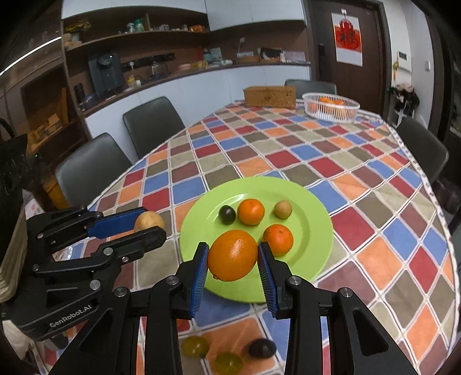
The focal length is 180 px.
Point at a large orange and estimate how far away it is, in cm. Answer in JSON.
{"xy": [232, 255], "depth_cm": 11.0}
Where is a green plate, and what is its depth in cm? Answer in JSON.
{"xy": [311, 202], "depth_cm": 26.0}
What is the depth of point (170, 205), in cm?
33.1
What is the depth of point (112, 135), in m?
0.786
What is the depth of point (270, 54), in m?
1.424
